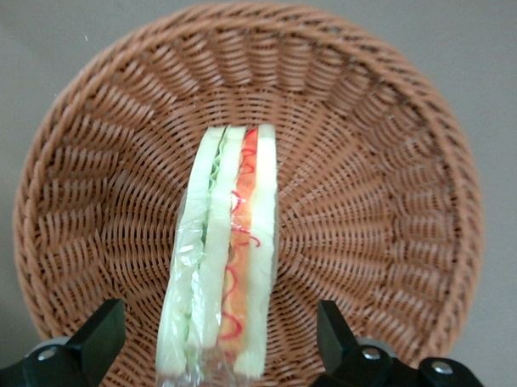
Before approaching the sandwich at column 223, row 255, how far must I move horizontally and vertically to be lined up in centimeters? Right by 0.1 centimetres; up by 2.7 centimetres
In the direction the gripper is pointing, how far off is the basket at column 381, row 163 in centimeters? 8.9 centimetres
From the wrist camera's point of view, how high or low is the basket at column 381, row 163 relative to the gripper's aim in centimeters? Up by 6.6 centimetres
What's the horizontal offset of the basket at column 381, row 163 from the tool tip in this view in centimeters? Right by 11.1 centimetres
